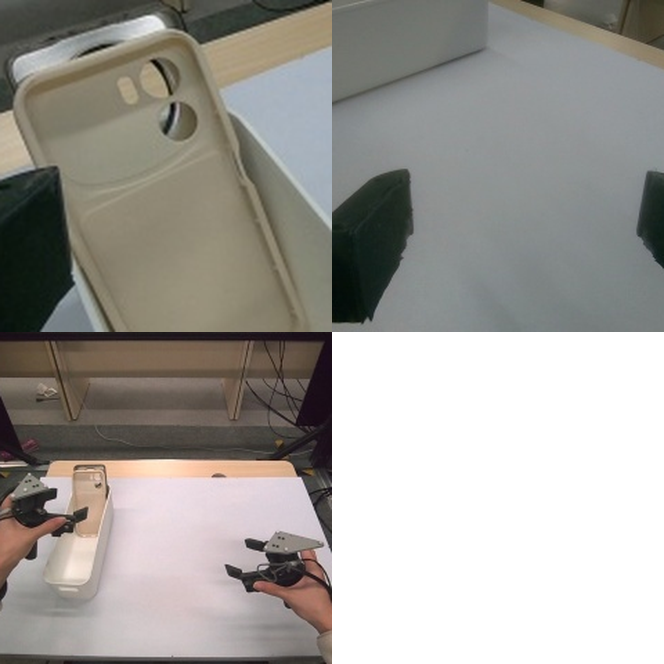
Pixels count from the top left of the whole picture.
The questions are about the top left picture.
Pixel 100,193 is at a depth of 8.3in.
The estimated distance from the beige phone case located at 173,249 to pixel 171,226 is 0.4in.
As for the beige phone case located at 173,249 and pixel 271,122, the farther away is pixel 271,122.
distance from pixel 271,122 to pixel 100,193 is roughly 7.7in
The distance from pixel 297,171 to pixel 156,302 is 6.2in.
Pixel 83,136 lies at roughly 8.2in from the camera.
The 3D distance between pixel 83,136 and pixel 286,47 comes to 12.9in.
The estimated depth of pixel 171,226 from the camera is 8.7in.
